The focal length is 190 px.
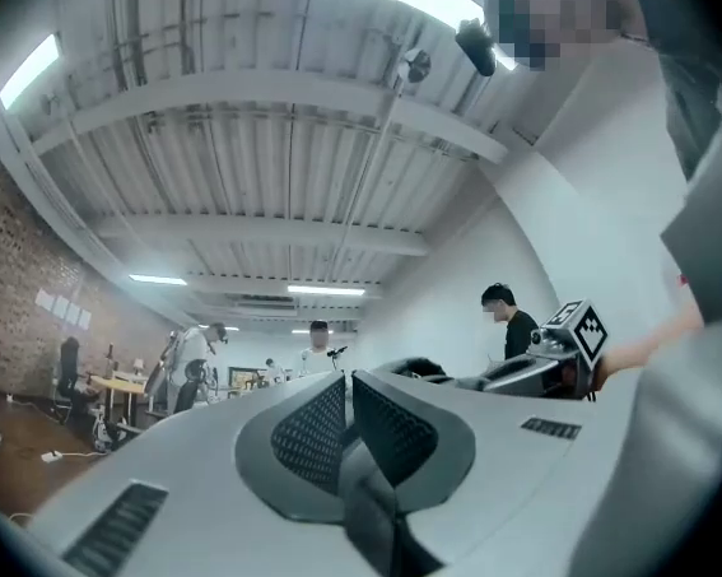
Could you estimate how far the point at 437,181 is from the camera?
2054 millimetres

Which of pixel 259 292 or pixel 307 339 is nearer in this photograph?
pixel 259 292

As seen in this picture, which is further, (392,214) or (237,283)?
(237,283)

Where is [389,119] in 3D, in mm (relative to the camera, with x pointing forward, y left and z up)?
(1039, -212, 1160)

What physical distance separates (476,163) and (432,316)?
2131mm

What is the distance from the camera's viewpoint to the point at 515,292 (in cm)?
167.6

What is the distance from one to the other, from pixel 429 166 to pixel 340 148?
39.83 inches

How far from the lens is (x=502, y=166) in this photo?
57.46 inches

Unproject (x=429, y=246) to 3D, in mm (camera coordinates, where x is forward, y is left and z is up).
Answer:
(2815, -1055, 631)

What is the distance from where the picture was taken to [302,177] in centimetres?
178.8

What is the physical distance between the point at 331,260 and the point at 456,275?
1935mm

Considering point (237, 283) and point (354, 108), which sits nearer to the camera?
point (354, 108)

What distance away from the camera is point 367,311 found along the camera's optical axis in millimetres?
4994

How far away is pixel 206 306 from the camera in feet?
12.090

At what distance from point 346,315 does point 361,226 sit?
308.6 centimetres

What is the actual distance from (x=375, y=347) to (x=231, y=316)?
370.9 centimetres

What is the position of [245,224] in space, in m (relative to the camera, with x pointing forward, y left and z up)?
(2.049, 1.424, 0.771)

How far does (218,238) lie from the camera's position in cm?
199.3

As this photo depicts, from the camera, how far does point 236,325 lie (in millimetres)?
4442

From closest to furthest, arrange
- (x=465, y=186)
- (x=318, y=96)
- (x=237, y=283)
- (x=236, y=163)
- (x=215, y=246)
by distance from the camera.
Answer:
(x=318, y=96) → (x=236, y=163) → (x=465, y=186) → (x=215, y=246) → (x=237, y=283)

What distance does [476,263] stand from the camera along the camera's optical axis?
2.129 m

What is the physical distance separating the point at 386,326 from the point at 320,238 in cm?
253.0

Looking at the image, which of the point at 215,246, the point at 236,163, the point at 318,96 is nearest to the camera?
the point at 318,96
